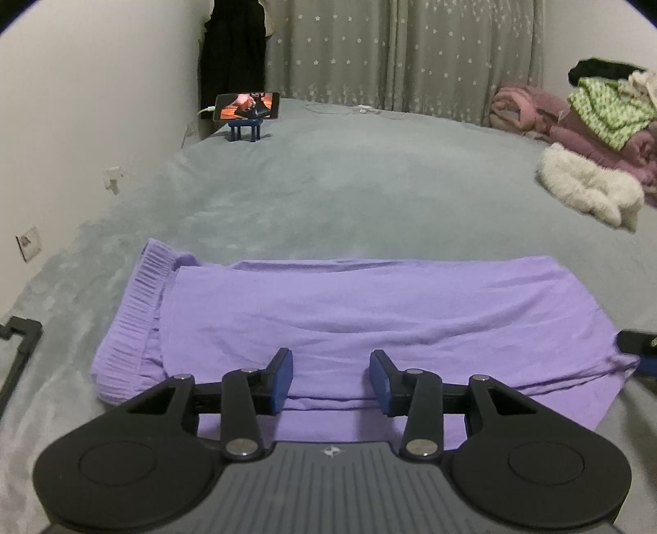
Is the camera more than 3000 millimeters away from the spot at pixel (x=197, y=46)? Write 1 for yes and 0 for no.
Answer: 0
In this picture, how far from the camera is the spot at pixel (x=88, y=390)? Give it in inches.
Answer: about 5.1 inches
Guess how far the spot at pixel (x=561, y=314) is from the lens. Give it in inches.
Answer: about 7.6 inches
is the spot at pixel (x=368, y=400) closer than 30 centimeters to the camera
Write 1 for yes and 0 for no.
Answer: 1
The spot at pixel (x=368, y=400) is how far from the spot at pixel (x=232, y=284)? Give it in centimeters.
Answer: about 11.2 centimeters
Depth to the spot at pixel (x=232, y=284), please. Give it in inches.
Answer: about 7.6 inches
